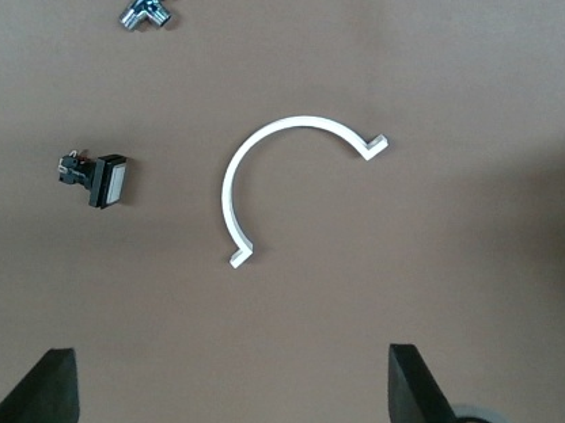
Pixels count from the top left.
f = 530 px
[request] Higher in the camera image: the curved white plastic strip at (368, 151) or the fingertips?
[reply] The curved white plastic strip at (368, 151).
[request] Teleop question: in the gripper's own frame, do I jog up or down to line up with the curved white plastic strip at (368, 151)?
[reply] Up.
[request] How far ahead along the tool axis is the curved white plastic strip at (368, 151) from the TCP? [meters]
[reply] 0.350 meters.
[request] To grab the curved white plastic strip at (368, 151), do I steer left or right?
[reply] Right.
